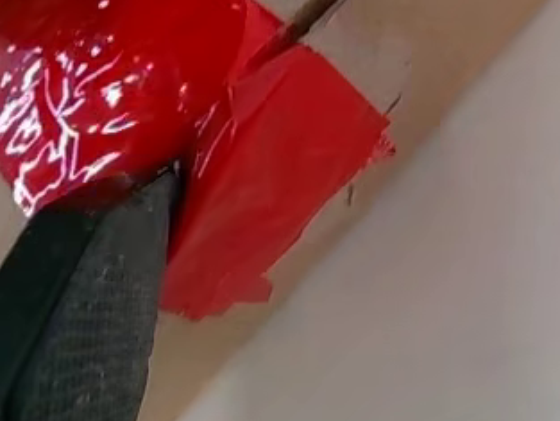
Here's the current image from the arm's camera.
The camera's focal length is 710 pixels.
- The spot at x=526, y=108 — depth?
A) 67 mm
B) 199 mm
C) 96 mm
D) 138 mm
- D
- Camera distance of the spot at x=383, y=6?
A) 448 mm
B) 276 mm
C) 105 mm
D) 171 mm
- C
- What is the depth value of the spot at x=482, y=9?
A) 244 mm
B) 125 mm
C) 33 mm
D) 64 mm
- B
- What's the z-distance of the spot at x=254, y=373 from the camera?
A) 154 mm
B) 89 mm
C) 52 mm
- A
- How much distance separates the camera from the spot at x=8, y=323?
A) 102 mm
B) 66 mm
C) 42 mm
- B
